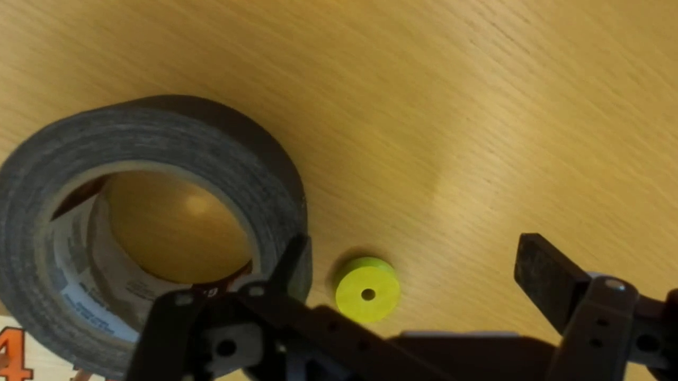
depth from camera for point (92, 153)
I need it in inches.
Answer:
5.3 inches
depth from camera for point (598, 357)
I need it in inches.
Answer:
3.1 inches
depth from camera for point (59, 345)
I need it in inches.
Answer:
6.1 inches
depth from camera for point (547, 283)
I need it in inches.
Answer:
5.4 inches
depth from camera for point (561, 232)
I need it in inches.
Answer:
8.5 inches
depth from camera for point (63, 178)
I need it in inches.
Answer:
5.4 inches
